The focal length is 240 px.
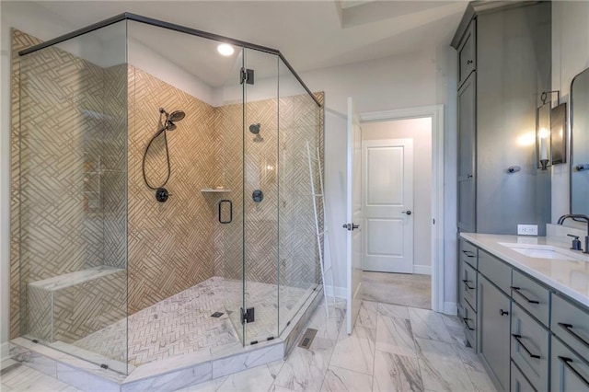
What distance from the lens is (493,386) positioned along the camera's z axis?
1.50 metres

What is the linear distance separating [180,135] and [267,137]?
4.12 feet

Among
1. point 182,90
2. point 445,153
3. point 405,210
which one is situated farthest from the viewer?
point 405,210

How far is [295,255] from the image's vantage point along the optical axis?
2631mm

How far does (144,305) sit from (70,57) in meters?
2.32

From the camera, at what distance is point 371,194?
388cm

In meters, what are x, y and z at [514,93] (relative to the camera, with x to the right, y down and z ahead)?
(1.69, -0.79, 1.85)

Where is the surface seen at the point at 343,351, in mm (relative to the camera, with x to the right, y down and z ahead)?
(385, 1211, 1883)

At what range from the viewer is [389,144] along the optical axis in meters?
3.77

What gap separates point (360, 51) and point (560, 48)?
1.53 meters

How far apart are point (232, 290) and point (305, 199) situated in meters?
1.22

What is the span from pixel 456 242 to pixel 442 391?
140 centimetres

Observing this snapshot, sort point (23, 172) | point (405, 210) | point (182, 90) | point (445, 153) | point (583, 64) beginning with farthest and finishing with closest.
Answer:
point (405, 210) > point (182, 90) > point (445, 153) > point (23, 172) > point (583, 64)

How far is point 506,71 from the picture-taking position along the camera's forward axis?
6.14ft

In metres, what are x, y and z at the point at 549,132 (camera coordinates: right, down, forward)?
(1.83, -0.46, 1.73)

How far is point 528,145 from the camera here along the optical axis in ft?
6.00

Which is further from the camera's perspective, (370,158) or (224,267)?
(370,158)

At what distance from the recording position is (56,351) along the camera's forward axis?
166 centimetres

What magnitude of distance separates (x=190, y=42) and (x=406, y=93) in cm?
227

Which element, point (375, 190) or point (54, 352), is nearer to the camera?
point (54, 352)

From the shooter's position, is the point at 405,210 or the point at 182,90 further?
the point at 405,210

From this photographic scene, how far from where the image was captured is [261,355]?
1722 mm

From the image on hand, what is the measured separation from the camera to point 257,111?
2.16 meters
